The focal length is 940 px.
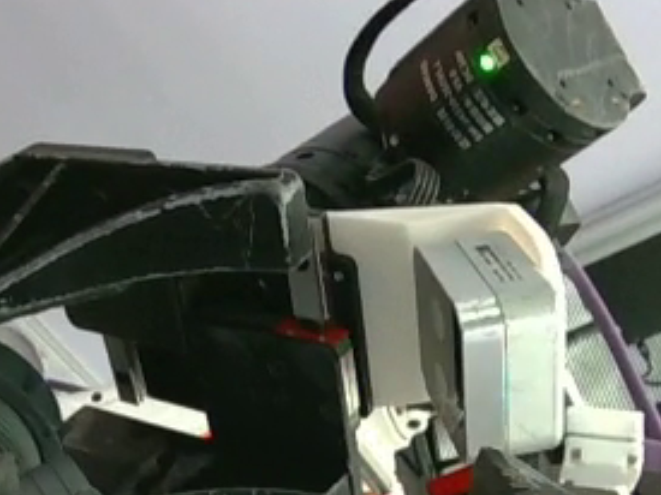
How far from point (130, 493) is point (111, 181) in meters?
0.088

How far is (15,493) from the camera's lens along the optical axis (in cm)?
14.0

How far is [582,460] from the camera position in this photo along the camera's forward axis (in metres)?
0.228

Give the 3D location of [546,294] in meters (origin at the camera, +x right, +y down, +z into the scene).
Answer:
(0.045, 0.010, 0.204)

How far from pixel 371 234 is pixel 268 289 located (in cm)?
3.7

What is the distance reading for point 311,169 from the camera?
302mm

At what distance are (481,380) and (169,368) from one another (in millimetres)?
122

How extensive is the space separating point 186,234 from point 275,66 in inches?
22.05

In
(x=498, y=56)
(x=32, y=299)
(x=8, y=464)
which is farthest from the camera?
(x=498, y=56)

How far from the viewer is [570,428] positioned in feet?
0.745

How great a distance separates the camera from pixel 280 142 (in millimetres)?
808

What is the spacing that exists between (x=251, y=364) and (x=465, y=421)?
7.1 centimetres

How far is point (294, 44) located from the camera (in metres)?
0.757

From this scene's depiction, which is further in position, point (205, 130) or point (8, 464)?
point (205, 130)

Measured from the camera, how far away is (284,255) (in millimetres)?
222

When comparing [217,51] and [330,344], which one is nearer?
[330,344]

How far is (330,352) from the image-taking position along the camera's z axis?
0.804 feet

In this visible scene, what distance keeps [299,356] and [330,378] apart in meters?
0.010

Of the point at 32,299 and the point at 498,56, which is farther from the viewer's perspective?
the point at 498,56

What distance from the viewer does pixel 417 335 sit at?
0.244 metres

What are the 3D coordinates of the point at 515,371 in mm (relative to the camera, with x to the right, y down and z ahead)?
(40, 27, 207)

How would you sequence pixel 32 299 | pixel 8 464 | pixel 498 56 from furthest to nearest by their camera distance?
pixel 498 56 > pixel 32 299 > pixel 8 464

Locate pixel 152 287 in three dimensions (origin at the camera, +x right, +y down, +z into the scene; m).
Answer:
(-0.051, 0.012, 0.266)
